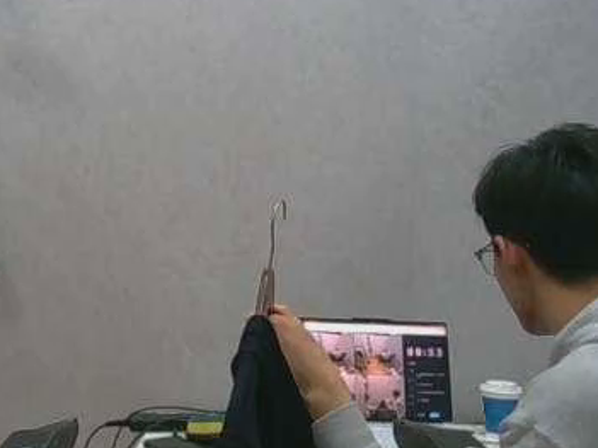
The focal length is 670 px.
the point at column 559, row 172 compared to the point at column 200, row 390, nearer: the point at column 559, row 172
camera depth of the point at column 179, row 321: 168 cm
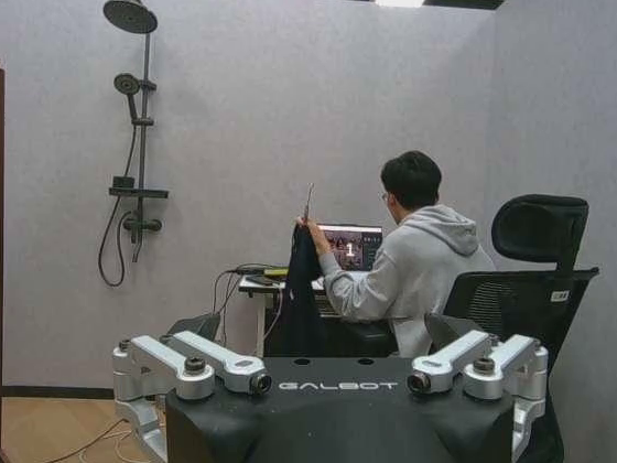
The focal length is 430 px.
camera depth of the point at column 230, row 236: 231 cm
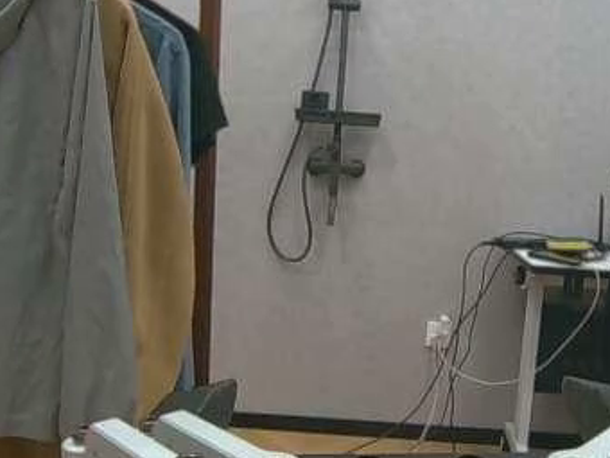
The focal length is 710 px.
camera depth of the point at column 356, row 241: 245 cm
